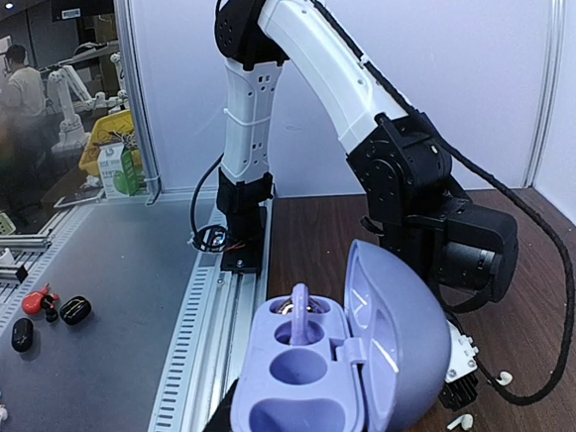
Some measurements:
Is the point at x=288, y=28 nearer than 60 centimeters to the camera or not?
Yes
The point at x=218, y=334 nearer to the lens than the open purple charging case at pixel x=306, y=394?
No
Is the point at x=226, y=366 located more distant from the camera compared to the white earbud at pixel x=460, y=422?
Yes
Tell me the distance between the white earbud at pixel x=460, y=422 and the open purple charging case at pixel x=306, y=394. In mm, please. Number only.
357
